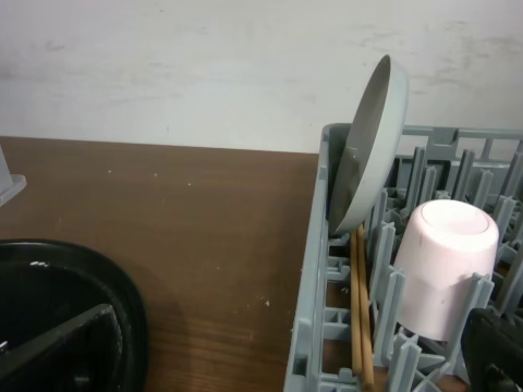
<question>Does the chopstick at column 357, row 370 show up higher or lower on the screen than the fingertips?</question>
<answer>lower</answer>
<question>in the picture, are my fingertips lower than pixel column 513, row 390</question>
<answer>no</answer>
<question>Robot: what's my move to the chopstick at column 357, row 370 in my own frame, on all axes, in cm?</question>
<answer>right by 4.8, down by 13.6, forward by 9.6</answer>
